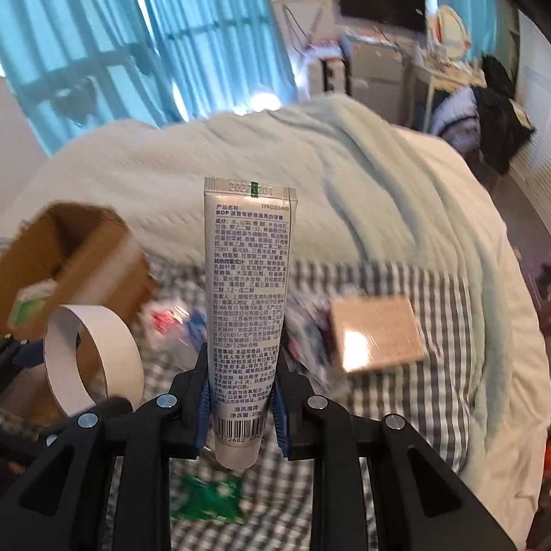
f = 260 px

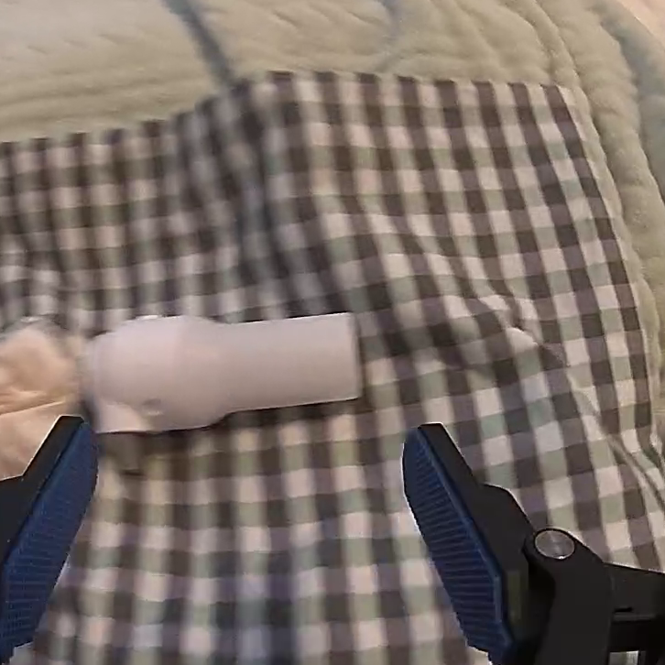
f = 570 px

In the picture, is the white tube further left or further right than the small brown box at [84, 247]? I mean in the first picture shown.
right

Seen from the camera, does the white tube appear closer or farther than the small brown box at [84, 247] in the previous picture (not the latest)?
closer

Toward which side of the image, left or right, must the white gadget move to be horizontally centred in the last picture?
right

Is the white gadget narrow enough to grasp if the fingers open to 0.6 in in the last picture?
no

